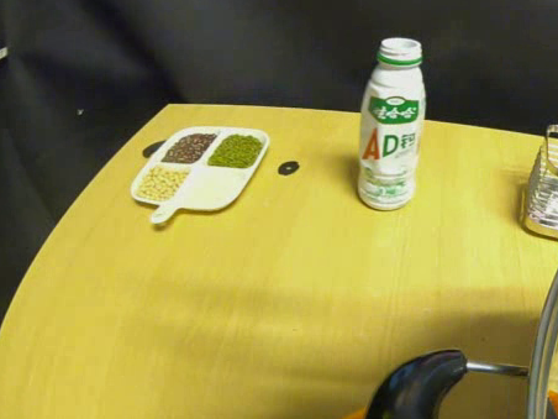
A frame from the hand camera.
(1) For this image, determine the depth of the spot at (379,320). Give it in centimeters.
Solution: 32.9 centimeters
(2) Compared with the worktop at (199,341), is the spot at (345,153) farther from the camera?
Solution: yes
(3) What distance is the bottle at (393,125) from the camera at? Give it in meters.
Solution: 0.355 meters
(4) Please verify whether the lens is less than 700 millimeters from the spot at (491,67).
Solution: yes
